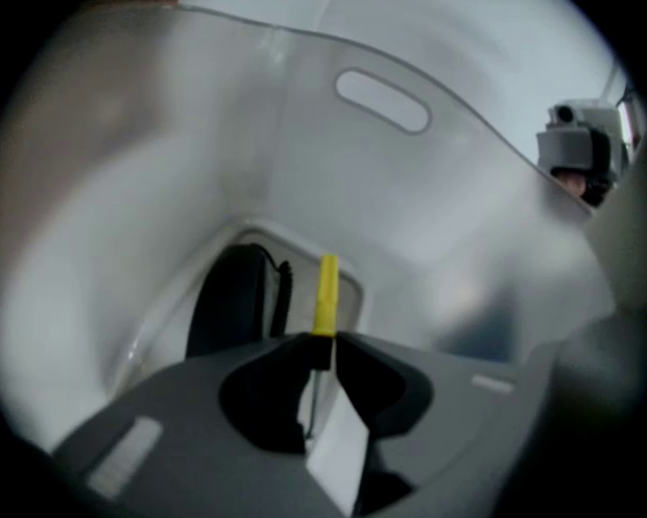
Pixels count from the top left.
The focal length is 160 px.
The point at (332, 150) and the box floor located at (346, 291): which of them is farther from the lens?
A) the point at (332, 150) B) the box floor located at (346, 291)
B
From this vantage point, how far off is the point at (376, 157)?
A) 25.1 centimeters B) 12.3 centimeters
B
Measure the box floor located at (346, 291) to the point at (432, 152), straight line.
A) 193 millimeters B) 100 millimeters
A
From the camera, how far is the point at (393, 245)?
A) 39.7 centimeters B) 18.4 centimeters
B
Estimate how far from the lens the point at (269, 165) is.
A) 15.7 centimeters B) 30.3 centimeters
A
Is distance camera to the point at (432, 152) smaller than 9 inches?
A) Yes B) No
A
